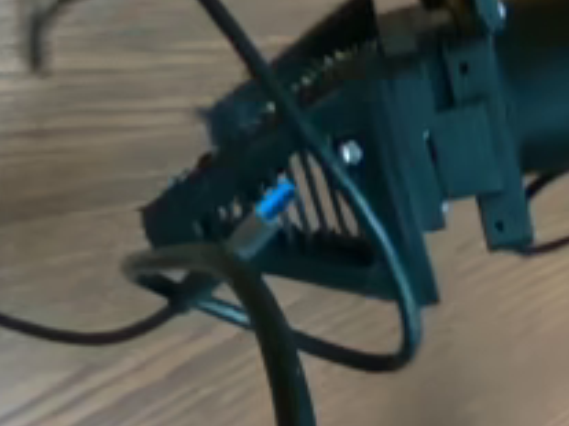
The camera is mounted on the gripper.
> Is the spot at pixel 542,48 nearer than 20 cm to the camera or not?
No
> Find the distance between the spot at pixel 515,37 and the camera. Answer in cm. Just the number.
24.8
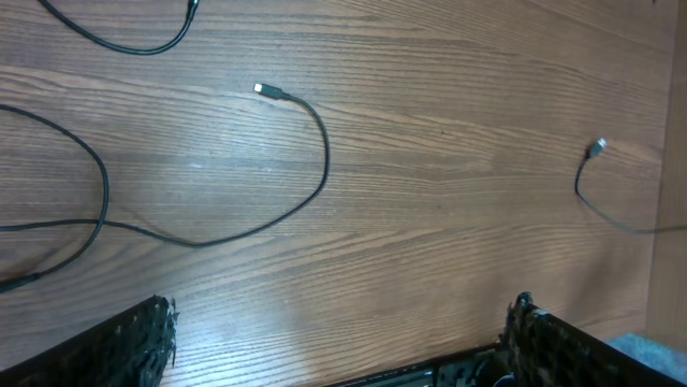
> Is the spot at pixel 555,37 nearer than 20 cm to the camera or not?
No
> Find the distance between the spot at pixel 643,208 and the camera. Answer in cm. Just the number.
77.3
